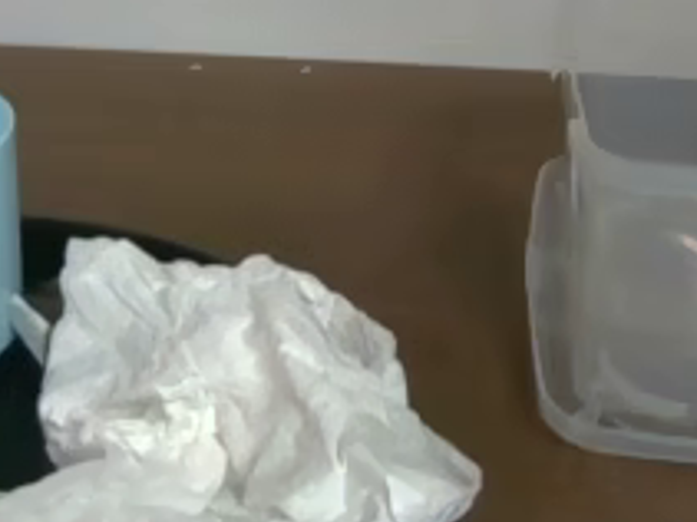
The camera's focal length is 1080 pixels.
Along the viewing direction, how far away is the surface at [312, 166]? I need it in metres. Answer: Approximately 0.519 m.
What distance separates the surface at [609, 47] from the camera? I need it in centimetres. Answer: It's 58.5 cm away.
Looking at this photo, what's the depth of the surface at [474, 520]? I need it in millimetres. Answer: The surface at [474, 520] sits about 328 mm away.
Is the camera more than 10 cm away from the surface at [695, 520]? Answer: Yep.
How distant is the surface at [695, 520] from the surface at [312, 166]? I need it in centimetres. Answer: Around 26.2 cm.
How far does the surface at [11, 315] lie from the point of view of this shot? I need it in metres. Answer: 0.385 m or so.
